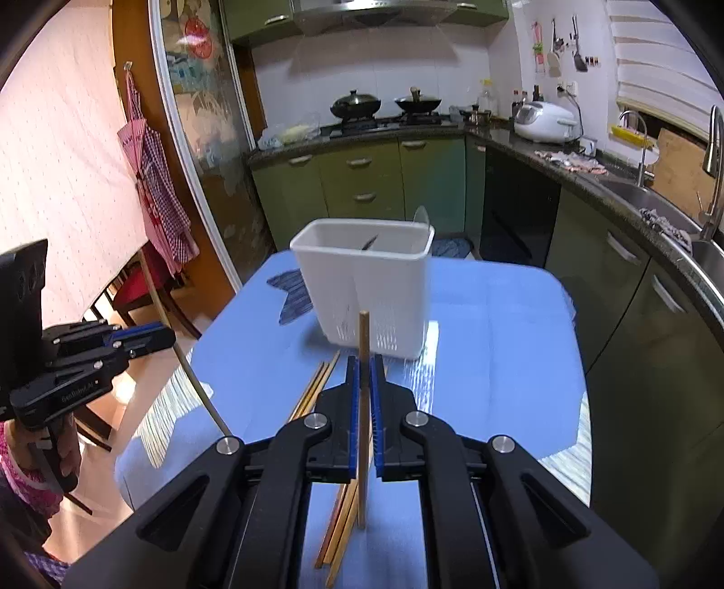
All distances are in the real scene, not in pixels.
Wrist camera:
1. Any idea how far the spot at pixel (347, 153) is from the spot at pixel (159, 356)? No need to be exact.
1.72 metres
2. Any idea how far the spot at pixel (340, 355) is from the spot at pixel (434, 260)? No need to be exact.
0.26 metres
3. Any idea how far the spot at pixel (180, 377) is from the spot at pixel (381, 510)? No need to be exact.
0.36 metres
